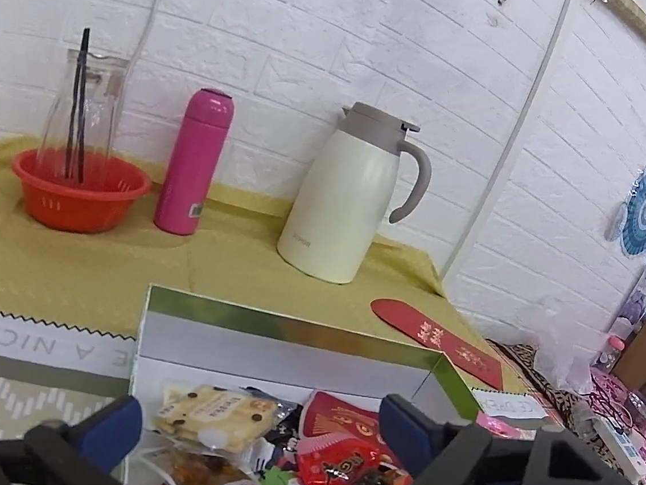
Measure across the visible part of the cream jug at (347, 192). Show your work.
Actual size ≈ 14.6 cm
Edge pixels: (309, 170), (398, 221)
Size in pixels = √((398 − 309)² + (221 − 170)²) = 103 px
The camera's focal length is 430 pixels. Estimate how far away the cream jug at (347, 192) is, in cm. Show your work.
Distance = focal length × actual size ÷ size in pixels = 430 × 14.6 ÷ 103 = 61.0 cm
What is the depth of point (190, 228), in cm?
57.4
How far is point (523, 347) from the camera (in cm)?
99.3
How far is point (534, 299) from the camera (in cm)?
94.9
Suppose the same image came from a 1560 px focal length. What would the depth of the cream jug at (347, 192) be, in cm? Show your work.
Distance = focal length × actual size ÷ size in pixels = 1560 × 14.6 ÷ 103 = 221.1 cm
